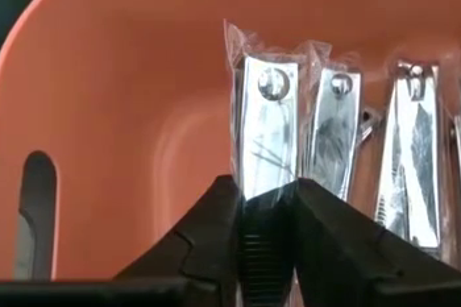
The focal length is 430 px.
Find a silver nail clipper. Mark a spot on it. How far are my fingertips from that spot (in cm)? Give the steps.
Where the fingertips would meet: pixel (259, 193), depth ≈ 10.9 cm
Silver nail clipper: pixel (408, 179), depth ≈ 14.4 cm
Forward = object depth - fingertip depth = 14.4 - 10.9 = 3.5 cm
Right of the fingertips ≈ 5.4 cm
Down from the fingertips ≈ 0.1 cm
Distance = sqrt(forward^2 + right^2 + down^2) = sqrt(3.5^2 + 5.4^2 + 0.1^2) = 6.4 cm
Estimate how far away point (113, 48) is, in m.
0.146
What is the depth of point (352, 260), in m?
0.064
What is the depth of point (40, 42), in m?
0.129
